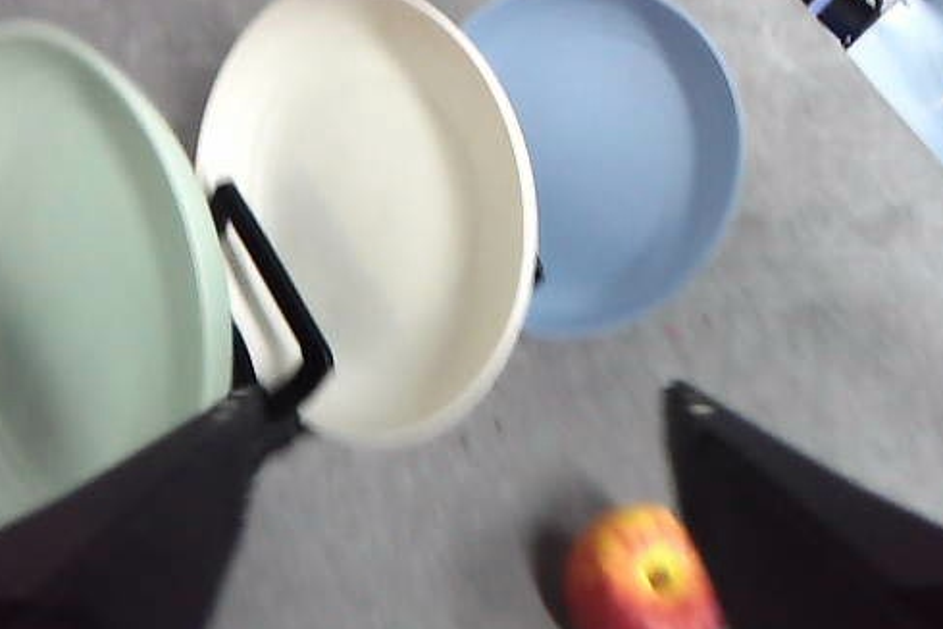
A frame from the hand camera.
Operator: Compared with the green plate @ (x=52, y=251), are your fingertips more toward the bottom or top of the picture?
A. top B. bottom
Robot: B
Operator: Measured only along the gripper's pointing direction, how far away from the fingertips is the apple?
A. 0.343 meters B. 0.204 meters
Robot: B
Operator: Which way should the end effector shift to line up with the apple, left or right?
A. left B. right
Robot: B
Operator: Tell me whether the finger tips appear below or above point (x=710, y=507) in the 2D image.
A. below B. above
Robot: B
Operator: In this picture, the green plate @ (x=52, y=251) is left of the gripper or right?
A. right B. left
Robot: B
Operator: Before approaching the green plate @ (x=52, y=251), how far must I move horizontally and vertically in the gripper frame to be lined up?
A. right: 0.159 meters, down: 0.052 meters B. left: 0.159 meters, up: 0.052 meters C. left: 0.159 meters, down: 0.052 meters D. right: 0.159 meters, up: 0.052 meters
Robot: C
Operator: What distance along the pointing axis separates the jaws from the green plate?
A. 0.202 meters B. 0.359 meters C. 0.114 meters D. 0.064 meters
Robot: A
